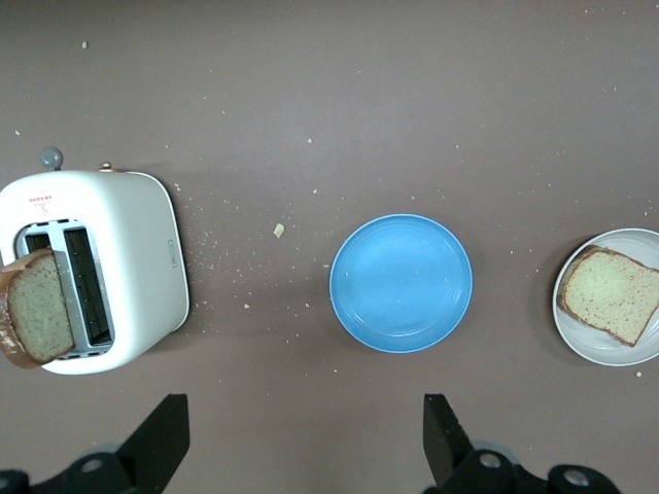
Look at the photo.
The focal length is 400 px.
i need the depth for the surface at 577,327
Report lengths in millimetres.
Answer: 571 millimeters
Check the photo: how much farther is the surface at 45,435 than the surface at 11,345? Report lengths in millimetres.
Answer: 264 millimeters
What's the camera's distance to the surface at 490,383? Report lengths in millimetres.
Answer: 599 millimeters
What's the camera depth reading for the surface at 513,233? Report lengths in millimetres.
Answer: 566 millimeters
